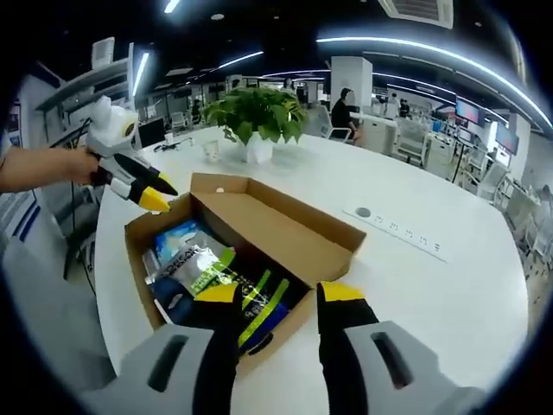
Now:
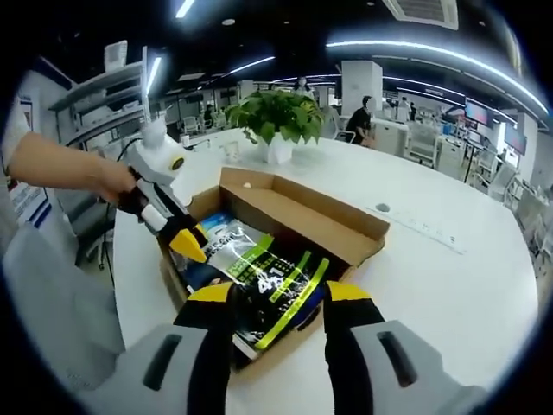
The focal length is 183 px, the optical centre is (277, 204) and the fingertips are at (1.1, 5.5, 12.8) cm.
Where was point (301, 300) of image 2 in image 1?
[256, 323]
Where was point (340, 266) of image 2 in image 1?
[300, 288]
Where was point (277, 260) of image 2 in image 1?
[237, 278]
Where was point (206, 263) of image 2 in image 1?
[171, 277]
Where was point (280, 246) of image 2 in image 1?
[240, 263]
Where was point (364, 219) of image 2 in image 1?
[339, 227]
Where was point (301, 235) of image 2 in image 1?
[263, 252]
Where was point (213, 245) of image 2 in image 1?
[179, 258]
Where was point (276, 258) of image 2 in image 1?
[236, 275]
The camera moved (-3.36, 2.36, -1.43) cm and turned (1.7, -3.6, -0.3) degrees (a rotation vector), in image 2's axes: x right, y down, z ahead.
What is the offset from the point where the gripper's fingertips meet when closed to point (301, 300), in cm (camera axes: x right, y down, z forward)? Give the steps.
Same point in image 1: (256, 323)
Lens distortion: too large to triangulate
Depth: about 15.9 cm
Right of the camera: about 2.3 cm
Down from the camera: about 9.3 cm
Offset = (right, down, depth) - fingertips = (2.3, 9.3, 15.9) - (1.1, 5.5, 12.8) = (1.2, 3.8, 3.1) cm
If I closed now, would that point be between the fingertips? no
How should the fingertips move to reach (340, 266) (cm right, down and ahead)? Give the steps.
Same point in image 1: (300, 288)
Lens distortion: small
Without the rotation = (300, 288) rotated by (-1.7, 3.6, 0.3) degrees = (312, 296)
Shift in y = 296 - 266 = 30 px
Pixels from centre = 296 - 204 = 92 px
Depth = (focal length * move down - pixels from centre * move ahead) / shift = (183 * 2.36 - 92 * (-1.43)) / 30 = (431.88 - (-131.56)) / 30 = 563.44 / 30 = 18.8 cm
Right of the camera: about 7.1 cm
Down from the camera: about 7.0 cm
Offset = (right, down, depth) - fingertips = (7.1, 7.0, 18.8) - (1.1, 5.5, 12.8) = (6.0, 1.5, 6.0) cm
If I closed now, would that point be between the fingertips? no
